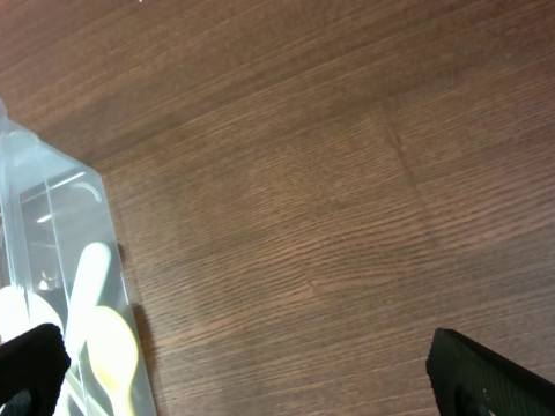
Prompt: sideways move needed to align with the pale yellow utensil in centimeters? Tell me briefly.
Response: Estimate: 8.7 cm to the left.

